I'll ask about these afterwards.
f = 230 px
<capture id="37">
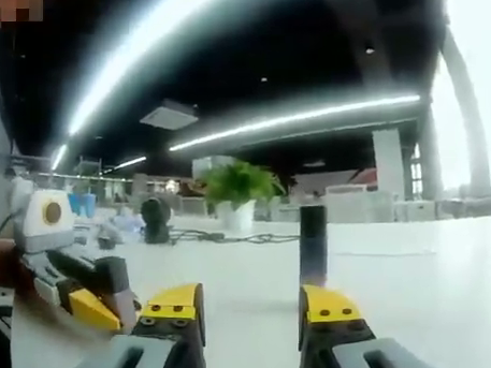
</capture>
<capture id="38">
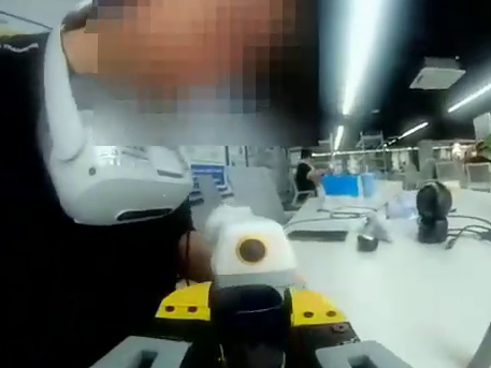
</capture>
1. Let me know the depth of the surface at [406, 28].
~1.88 m
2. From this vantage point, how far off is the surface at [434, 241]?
~0.39 m
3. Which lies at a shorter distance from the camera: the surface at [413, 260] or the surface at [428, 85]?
the surface at [413, 260]
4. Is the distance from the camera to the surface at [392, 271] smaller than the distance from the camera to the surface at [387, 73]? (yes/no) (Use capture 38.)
yes
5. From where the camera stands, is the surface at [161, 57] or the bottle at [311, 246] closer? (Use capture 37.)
the bottle at [311, 246]
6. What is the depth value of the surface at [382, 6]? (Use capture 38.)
~1.66 m
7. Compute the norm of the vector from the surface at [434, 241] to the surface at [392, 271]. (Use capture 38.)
~0.20 m
